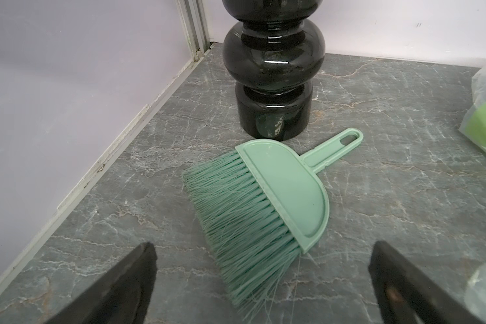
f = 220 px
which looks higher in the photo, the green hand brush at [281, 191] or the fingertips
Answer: In the photo, the green hand brush at [281, 191] appears higher than the fingertips.
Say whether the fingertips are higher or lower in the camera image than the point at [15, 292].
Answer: The fingertips are higher in the camera image.
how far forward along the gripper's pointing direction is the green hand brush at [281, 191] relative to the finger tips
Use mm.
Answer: About 103 millimetres.
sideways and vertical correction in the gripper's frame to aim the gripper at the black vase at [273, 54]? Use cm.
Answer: Go 1.4 centimetres right and 5.4 centimetres up.
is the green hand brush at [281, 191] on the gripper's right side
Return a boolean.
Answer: true
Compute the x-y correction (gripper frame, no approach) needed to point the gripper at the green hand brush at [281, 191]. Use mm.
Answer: Shift 23 millimetres right and 58 millimetres down.
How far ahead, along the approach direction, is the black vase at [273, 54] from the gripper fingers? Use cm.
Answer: Close to 15.1 centimetres.
